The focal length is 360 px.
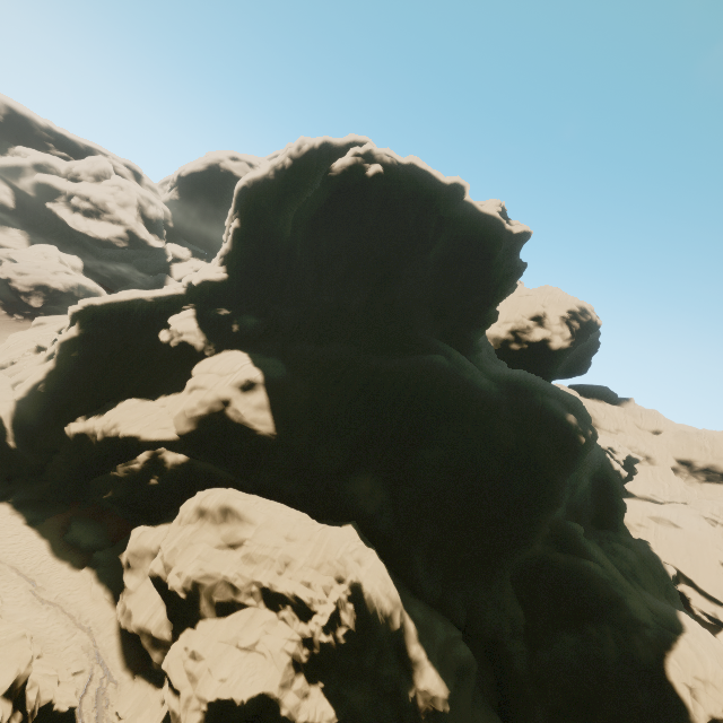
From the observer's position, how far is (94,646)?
22.2 meters

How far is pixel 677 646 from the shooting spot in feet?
92.3

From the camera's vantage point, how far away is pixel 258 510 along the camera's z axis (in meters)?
23.2

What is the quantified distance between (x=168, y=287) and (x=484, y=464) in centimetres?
3870

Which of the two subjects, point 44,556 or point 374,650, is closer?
point 374,650

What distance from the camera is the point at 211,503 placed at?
71.3ft

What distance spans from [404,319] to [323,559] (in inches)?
1020

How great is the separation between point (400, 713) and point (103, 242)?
90.9m

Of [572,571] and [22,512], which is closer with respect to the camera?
[22,512]

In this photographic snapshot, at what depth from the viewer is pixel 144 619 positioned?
21953 mm

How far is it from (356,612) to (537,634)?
21193mm

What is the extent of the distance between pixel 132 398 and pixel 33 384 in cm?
1034

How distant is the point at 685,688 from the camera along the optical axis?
25469mm

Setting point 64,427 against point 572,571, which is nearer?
point 64,427

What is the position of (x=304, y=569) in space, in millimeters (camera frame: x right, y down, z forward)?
(-3317, 12117, 21016)

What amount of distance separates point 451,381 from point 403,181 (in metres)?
20.9

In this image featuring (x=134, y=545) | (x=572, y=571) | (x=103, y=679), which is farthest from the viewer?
(x=572, y=571)

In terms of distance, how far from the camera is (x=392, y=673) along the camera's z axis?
20.6m

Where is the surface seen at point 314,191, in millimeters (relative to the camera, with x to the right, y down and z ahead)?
(-4604, -16696, 35500)

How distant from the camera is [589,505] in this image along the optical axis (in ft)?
143

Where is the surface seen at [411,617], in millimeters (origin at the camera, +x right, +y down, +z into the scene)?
(3342, 17010, 24031)

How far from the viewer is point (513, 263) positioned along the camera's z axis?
48.0 m

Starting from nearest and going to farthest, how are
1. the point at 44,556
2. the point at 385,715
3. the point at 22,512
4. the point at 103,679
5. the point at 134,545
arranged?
the point at 385,715
the point at 103,679
the point at 134,545
the point at 44,556
the point at 22,512
